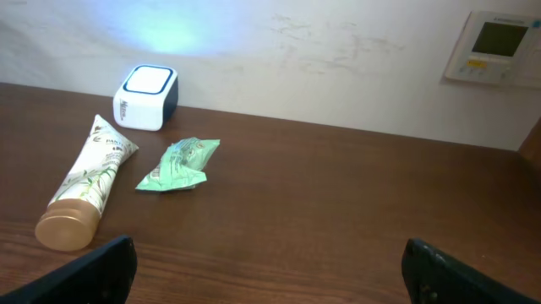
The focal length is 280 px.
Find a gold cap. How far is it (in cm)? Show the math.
Pixel: (66, 226)
Opposite edges: (55, 249), (80, 200)
Apparent size = √((80 - 55)² + (249 - 200)²) = 55 px
Actual size ≈ 5.5 cm
Depth = focal length × actual size / apparent size = 280 × 5.5 / 55 = 28.0 cm
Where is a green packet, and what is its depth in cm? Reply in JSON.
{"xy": [177, 174], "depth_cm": 35.0}
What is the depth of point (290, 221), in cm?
34.6
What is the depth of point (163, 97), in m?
0.494
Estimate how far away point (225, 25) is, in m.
0.541
